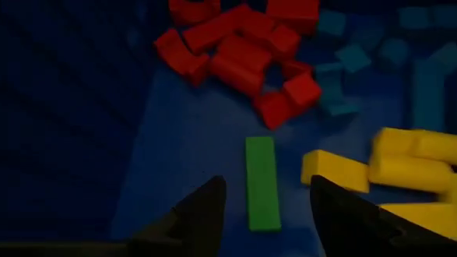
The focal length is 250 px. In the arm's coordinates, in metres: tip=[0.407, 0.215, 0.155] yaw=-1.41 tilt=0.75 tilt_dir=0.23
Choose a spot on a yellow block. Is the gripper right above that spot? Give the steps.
Yellow block: pixel (342, 170)
Where the gripper would land: (267, 219)
Error right in the picture ≈ 0.073 m
Error up in the picture ≈ 0.045 m
Picture right, in the arm's axes = (cos(yaw), sin(yaw)) = (cos(-1.41), sin(-1.41)) = (0.160, -0.987)
Picture up, in the arm's axes = (-sin(yaw), cos(yaw)) = (0.987, 0.160)
Move = error right * picture right + error up * picture up = 0.073 * (0.160, -0.987) + 0.045 * (0.987, 0.160) = (0.056, -0.065) m
New position = tip + move = (0.407, 0.215) + (0.056, -0.065) = (0.463, 0.150) m
Distance to move = sqrt(0.056^2 + (-0.065)^2) = 0.086 m
Lined up (within 0.02 m)? 0.086 >= 0.02, so no
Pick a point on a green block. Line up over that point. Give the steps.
Green block: pixel (264, 217)
Where the gripper would land: (267, 219)
Error right in the picture ≈ -0.003 m
Error up in the picture ≈ 0.001 m
Picture right, in the arm's axes = (cos(yaw), sin(yaw)) = (cos(-1.41), sin(-1.41)) = (0.160, -0.987)
Picture up, in the arm's axes = (-sin(yaw), cos(yaw)) = (0.987, 0.160)
Move = error right * picture right + error up * picture up = -0.003 * (0.160, -0.987) + 0.001 * (0.987, 0.160) = (0.001, 0.003) m
New position = tip + move = (0.407, 0.215) + (0.001, 0.003) = (0.408, 0.218) m
Distance to move = sqrt(0.001^2 + 0.003^2) = 0.003 m
Lined up already (within 0.02 m)? 0.003 < 0.02, so yes
